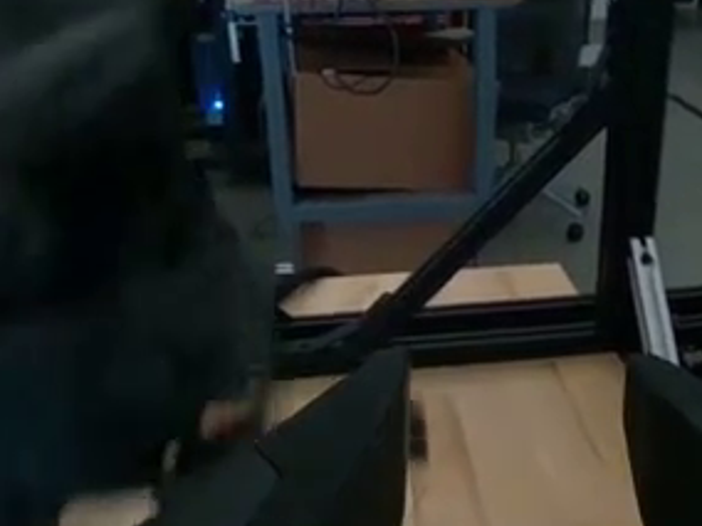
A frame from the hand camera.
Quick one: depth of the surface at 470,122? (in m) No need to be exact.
About 2.2m.
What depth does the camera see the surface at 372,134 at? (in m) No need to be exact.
About 2.3m.
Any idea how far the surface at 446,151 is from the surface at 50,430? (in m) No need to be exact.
About 2.1m.
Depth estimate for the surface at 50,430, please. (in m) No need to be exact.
About 0.2m.
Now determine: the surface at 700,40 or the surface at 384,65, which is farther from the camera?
The surface at 700,40.
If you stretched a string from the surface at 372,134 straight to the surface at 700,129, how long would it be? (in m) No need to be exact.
About 2.6m.
